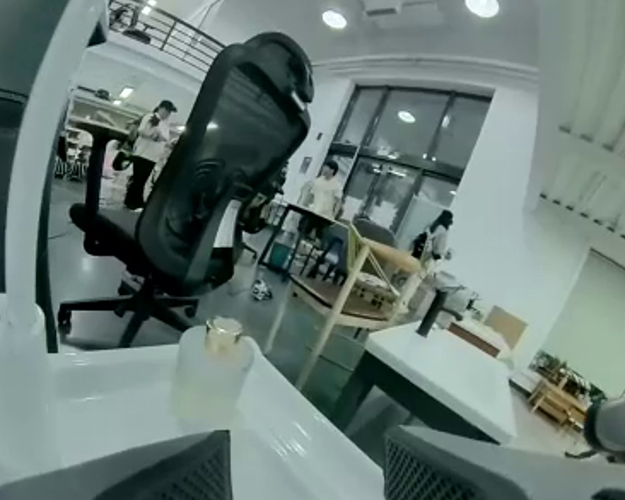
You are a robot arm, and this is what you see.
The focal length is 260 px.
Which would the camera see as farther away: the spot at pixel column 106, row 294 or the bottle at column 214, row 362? spot at pixel column 106, row 294
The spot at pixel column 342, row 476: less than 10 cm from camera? no
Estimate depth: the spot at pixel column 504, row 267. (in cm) 362.6
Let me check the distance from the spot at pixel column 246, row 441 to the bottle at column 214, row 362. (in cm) 8.5
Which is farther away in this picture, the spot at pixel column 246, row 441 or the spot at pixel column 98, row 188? spot at pixel column 98, row 188
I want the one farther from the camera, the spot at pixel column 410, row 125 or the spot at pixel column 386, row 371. spot at pixel column 410, row 125
